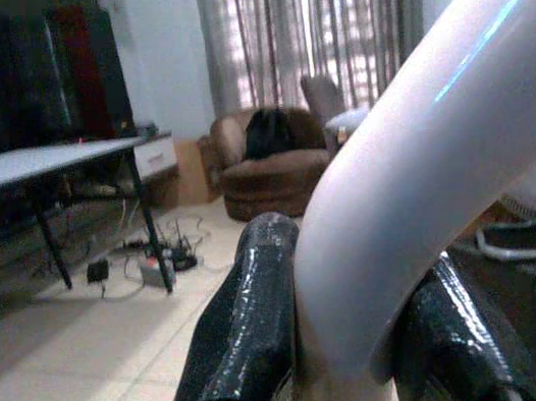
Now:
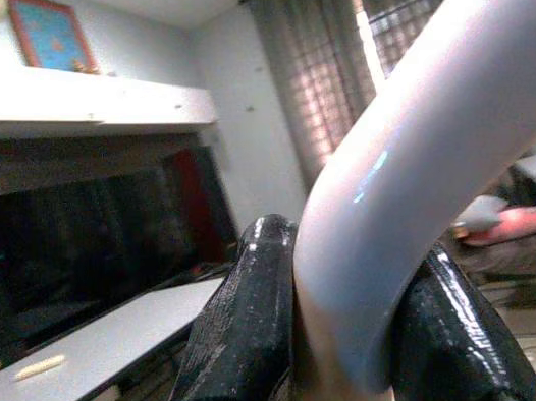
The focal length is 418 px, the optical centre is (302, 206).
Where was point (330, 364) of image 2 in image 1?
moved
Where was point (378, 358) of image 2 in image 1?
on the gripper
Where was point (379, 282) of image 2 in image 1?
moved
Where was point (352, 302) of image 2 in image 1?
moved
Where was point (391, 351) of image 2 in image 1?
on the gripper
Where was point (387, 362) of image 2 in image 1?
on the gripper
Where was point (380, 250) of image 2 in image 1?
moved
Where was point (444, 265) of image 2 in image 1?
on the gripper
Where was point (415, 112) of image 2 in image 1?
moved
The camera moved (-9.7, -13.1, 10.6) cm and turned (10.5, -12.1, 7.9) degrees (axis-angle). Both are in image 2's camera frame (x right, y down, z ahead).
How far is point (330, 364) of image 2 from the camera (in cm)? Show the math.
Match in image 1: it moved, so can't triangulate
Depth by eye ~ 7.0 cm
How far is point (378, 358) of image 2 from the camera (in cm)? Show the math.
Match in image 1: it moves with the camera, so can't triangulate
Depth by eye ~ 6.9 cm
